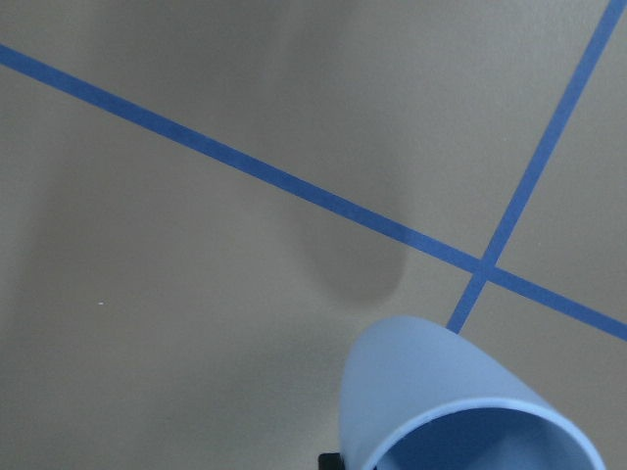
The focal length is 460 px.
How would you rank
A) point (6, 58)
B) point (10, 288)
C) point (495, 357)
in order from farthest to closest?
point (495, 357)
point (10, 288)
point (6, 58)

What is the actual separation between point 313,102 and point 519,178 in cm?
13.2

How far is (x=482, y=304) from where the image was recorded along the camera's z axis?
289 millimetres

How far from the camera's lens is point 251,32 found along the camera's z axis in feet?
0.83

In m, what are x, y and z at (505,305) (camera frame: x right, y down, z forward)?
(0.121, 0.043, 0.290)

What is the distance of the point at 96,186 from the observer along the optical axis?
0.26 meters

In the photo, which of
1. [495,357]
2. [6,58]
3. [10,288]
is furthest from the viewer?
[495,357]

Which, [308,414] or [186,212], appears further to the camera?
[308,414]

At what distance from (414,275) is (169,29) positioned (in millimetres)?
200

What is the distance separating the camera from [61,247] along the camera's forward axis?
0.881 ft

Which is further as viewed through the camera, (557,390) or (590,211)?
(557,390)

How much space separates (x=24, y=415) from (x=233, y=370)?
136 mm

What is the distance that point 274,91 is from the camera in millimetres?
259

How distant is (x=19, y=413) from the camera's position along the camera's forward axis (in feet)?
0.94

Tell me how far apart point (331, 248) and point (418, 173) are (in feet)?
0.22

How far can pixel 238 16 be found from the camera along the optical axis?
0.822ft

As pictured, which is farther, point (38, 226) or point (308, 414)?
point (308, 414)

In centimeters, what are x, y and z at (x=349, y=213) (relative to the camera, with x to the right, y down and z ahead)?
(2.1, -1.4, 27.4)

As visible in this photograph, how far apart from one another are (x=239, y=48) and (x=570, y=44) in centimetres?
19.0

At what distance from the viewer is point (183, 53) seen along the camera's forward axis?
9.94 inches

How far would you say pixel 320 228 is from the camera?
0.27m

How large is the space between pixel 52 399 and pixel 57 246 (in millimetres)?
99

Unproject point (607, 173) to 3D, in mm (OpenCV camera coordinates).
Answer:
(180, -39, 278)
